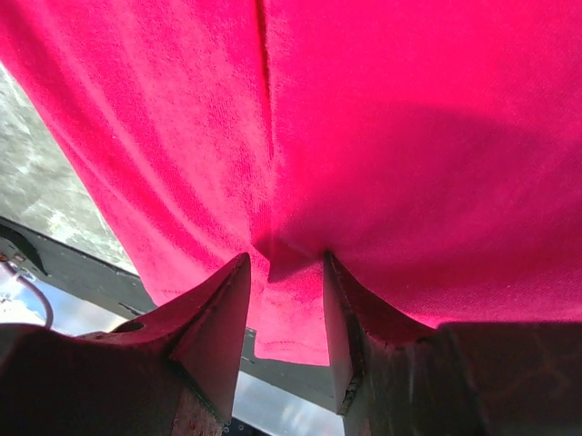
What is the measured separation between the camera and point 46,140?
0.560 feet

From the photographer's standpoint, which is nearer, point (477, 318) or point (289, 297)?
point (477, 318)

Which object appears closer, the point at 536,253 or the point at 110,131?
the point at 536,253

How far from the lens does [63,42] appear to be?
0.366 ft

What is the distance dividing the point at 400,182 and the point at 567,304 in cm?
7.4

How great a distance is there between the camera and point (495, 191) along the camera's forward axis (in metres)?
0.103

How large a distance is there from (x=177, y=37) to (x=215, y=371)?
9.0cm

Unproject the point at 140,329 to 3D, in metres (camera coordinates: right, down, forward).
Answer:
(-0.032, 0.023, 0.072)

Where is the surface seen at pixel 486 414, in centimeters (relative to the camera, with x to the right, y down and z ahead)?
(1.5, 1.6, 2.9)

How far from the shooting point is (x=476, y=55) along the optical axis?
0.077m

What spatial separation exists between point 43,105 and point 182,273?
10.1cm

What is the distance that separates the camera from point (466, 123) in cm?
9.2

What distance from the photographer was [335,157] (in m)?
0.110

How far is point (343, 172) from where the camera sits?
0.370ft

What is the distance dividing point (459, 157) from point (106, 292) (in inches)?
13.15

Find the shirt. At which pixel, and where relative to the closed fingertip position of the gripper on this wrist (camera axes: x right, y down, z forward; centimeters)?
[409,109], offset (3.5, -4.7, -5.6)

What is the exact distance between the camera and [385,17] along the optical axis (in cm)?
7.5

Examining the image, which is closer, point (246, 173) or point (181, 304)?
point (181, 304)
